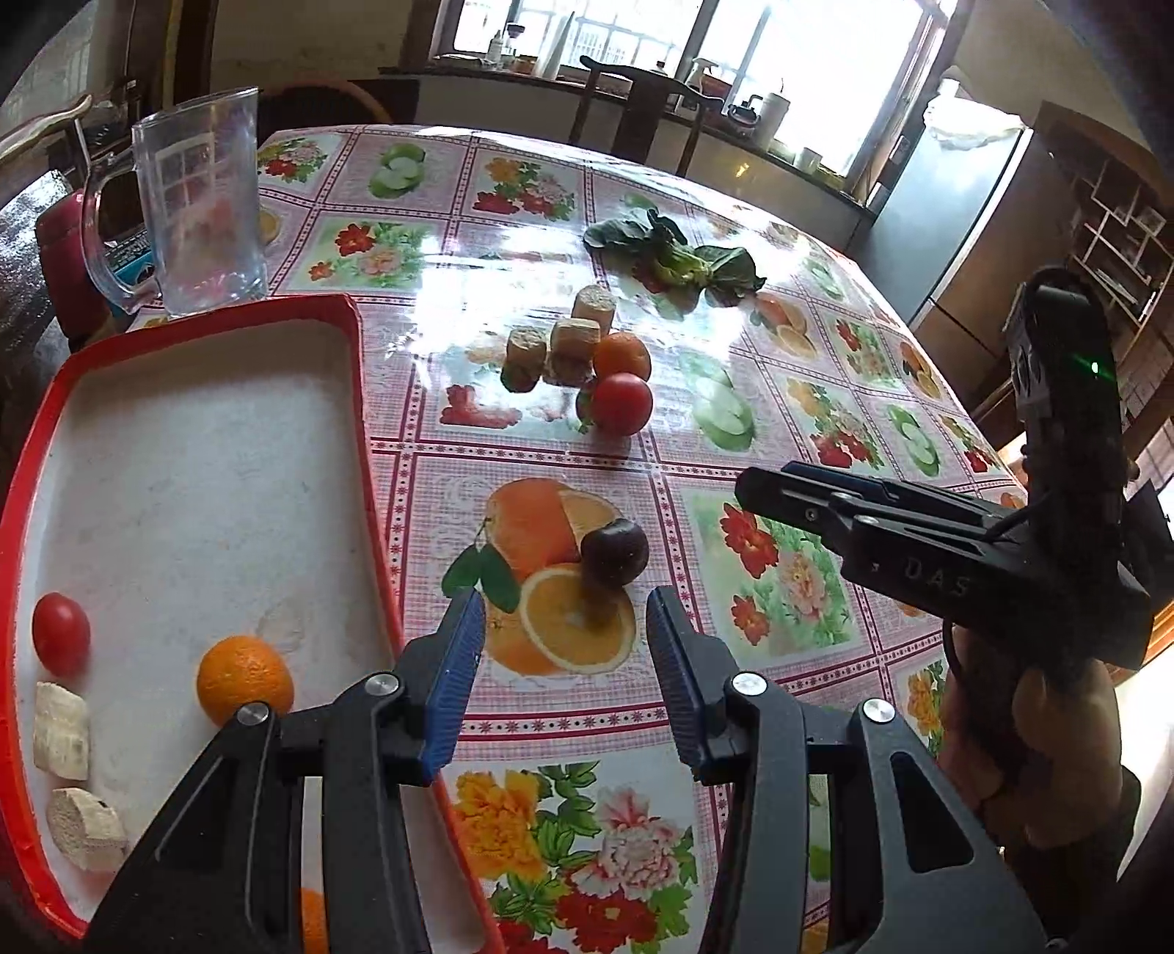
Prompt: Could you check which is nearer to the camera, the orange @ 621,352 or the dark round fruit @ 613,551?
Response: the dark round fruit

